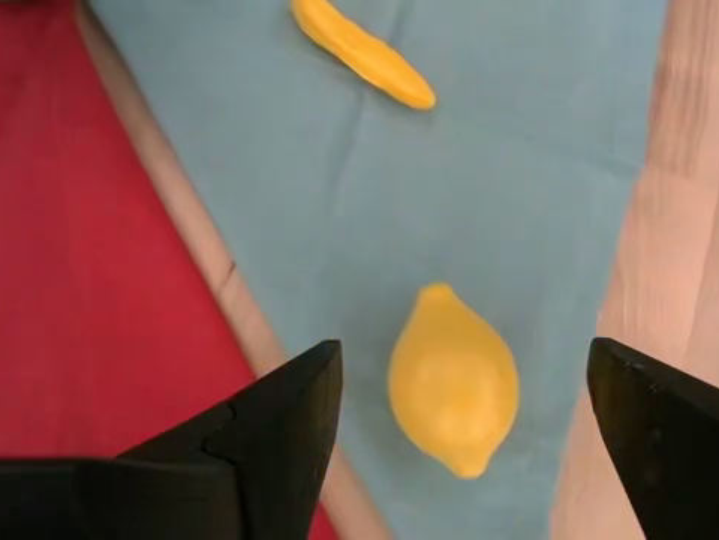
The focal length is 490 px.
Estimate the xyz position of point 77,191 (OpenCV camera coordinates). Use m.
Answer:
(-0.099, -0.028, 0.182)

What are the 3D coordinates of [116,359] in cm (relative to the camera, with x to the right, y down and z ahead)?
(-8.4, 3.1, 17.6)

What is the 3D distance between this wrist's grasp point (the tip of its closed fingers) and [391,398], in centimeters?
5.4

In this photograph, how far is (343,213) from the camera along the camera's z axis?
0.18 m

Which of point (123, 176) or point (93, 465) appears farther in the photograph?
point (123, 176)

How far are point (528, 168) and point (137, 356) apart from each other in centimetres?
16.1

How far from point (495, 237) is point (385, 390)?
0.236ft

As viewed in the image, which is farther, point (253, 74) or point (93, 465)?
point (253, 74)

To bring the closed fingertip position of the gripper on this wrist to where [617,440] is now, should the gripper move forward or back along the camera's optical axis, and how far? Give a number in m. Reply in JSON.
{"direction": "back", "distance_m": 0.033}

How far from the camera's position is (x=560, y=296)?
185 millimetres

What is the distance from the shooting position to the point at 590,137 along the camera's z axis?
0.19 metres

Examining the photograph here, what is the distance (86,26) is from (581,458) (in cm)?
24.8

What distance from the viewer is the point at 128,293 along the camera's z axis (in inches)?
7.04

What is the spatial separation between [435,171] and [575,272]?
6.9 cm

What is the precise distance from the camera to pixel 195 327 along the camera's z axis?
0.581 ft

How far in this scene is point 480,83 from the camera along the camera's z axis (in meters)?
0.19

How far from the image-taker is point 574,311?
0.606 ft

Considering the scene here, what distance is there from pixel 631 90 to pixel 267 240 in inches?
6.43

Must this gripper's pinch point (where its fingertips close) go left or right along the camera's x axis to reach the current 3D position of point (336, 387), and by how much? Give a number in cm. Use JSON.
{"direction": "left", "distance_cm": 2.6}

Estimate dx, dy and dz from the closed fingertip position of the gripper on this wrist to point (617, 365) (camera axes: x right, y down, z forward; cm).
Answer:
(2.6, -0.3, -2.3)

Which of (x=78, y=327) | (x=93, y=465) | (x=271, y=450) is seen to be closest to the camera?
(x=93, y=465)

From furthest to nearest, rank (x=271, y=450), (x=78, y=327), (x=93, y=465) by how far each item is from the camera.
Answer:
1. (x=78, y=327)
2. (x=271, y=450)
3. (x=93, y=465)

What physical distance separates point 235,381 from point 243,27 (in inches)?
5.26

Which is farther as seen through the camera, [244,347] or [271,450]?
[244,347]

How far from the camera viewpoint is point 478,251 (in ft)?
0.61

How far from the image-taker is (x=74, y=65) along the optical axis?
186 mm

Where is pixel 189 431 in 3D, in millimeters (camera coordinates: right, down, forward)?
(-22, 21, 65)
